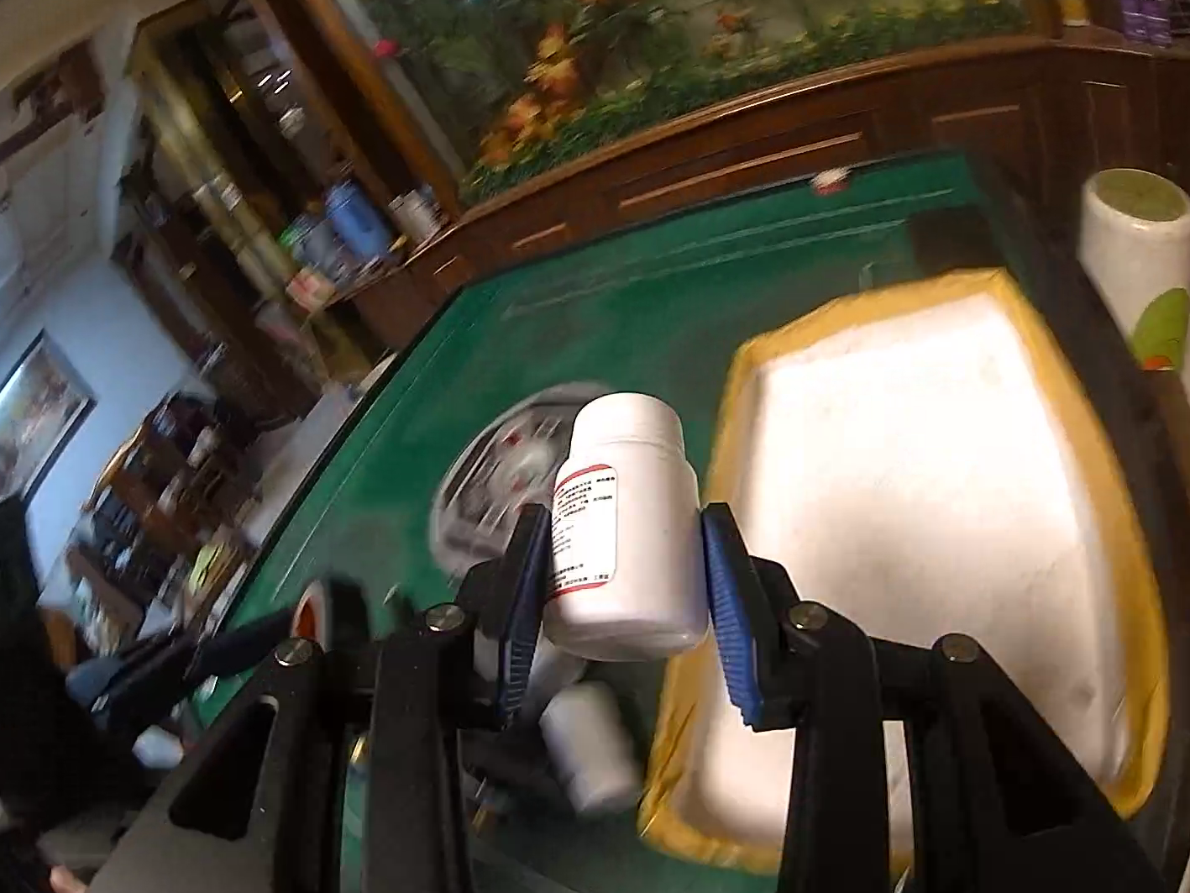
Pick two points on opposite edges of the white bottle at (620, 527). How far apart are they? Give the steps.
Physical span ≈ 3.2 cm
Endpoints: (552, 527), (700, 527)
Apparent span = 700 - 552 = 148 px
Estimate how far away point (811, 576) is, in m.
0.228
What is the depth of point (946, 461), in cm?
23.1
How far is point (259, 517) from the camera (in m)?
2.469
